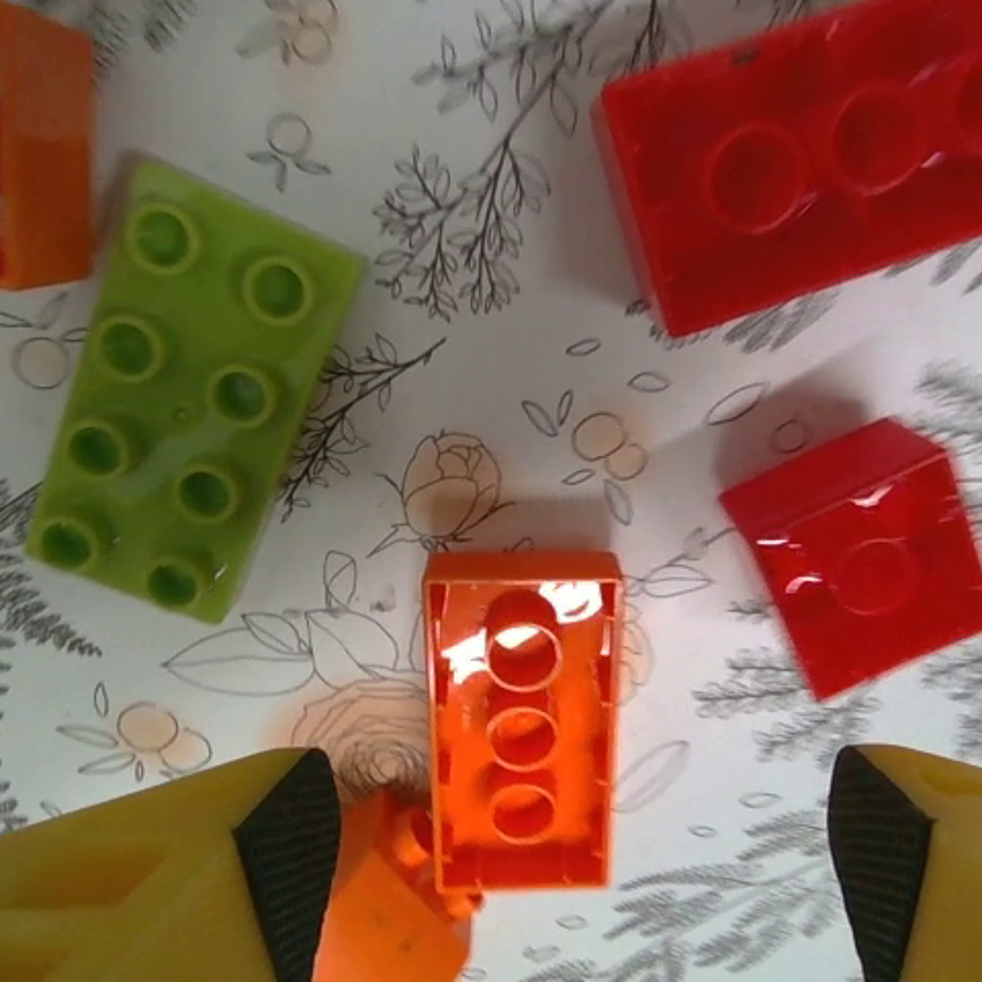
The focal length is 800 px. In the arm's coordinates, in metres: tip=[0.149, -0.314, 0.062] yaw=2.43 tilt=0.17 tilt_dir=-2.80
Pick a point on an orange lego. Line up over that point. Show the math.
Orange lego: pixel (522, 625)
Spot straight below the gripper: (560, 631)
Gap right in the image ~ -0.006 m
Gap up in the image ~ 0.001 m
Image right, in the arm's axes = (cos(yaw), sin(yaw)) = (cos(2.43), sin(2.43)) = (-0.757, 0.653)
Image up, in the arm's axes = (-sin(yaw), cos(yaw)) = (-0.653, -0.757)
Move = gap right * image right + gap up * image up = -0.006 * (-0.757, 0.653) + 0.001 * (-0.653, -0.757) = (0.004, -0.005) m
New position = tip + move = (0.149, -0.314) + (0.004, -0.005) = (0.153, -0.319) m
Distance to move = sqrt(0.004**2 + (-0.005)**2) = 0.006 m
Lined up already (within 0.02 m)? 0.006 < 0.02, so yes
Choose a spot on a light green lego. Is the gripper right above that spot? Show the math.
Light green lego: pixel (221, 307)
Spot straight below the gripper: (560, 631)
Gap right in the image ~ -0.046 m
Gap up in the image ~ 0.052 m
Image right, in the arm's axes = (cos(yaw), sin(yaw)) = (cos(2.43), sin(2.43)) = (-0.757, 0.653)
Image up, in the arm's axes = (-sin(yaw), cos(yaw)) = (-0.653, -0.757)
Move = gap right * image right + gap up * image up = -0.046 * (-0.757, 0.653) + 0.052 * (-0.653, -0.757) = (0.001, -0.069) m
New position = tip + move = (0.149, -0.314) + (0.001, -0.069) = (0.150, -0.383) m
Distance to move = sqrt(0.001**2 + (-0.069)**2) = 0.069 m
Lined up (within 0.02 m)? 0.069 >= 0.02, so no
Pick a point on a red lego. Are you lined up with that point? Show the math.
Red lego: pixel (872, 134)
Spot straight below the gripper: (560, 631)
Gap right in the image ~ 0.039 m
Gap up in the image ~ 0.073 m
Image right, in the arm's axes = (cos(yaw), sin(yaw)) = (cos(2.43), sin(2.43)) = (-0.757, 0.653)
Image up, in the arm's axes = (-sin(yaw), cos(yaw)) = (-0.653, -0.757)
Move = gap right * image right + gap up * image up = 0.039 * (-0.757, 0.653) + 0.073 * (-0.653, -0.757) = (-0.077, -0.030) m
New position = tip + move = (0.149, -0.314) + (-0.077, -0.030) = (0.072, -0.344) m
Distance to move = sqrt((-0.077)**2 + (-0.030)**2) = 0.083 m
Lined up (within 0.02 m)? 0.083 >= 0.02, so no
